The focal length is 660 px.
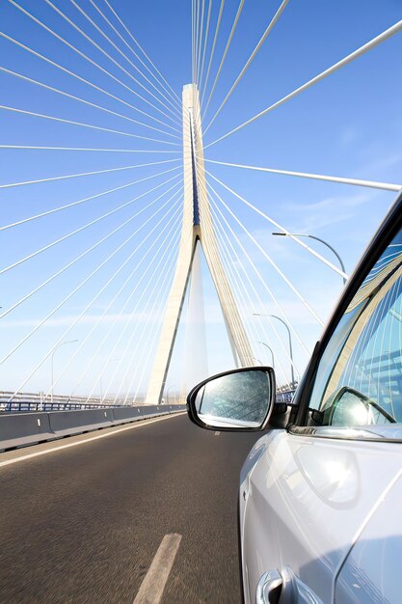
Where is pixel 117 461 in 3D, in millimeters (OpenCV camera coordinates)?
(-1396, 2655, 10992)

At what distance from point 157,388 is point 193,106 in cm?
1753

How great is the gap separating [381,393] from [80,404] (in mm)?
51539

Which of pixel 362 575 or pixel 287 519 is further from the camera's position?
pixel 287 519

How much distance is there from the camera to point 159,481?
8.55 meters

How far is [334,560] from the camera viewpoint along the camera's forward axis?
1187 millimetres

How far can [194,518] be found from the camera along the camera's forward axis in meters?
6.11

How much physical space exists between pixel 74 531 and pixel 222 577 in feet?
5.94

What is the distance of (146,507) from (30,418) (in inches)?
389

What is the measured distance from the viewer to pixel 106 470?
382 inches

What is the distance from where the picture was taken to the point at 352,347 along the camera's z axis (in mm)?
2324

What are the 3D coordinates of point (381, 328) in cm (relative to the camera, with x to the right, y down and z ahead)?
(54, 8, 198)

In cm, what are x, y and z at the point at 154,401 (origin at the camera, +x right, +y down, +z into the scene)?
(-298, 643, 4259)

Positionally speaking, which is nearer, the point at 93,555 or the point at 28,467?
the point at 93,555

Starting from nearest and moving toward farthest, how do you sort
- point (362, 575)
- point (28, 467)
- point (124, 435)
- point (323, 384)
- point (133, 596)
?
1. point (362, 575)
2. point (323, 384)
3. point (133, 596)
4. point (28, 467)
5. point (124, 435)

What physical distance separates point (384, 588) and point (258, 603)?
65cm

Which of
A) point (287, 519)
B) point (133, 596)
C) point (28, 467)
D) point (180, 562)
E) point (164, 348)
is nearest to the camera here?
point (287, 519)

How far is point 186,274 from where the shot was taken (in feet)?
128

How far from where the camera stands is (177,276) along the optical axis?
38.9 meters

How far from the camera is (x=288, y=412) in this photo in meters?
2.88

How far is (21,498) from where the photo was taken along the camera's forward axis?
7.18m

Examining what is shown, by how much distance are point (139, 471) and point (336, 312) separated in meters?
7.83

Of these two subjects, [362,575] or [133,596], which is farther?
[133,596]
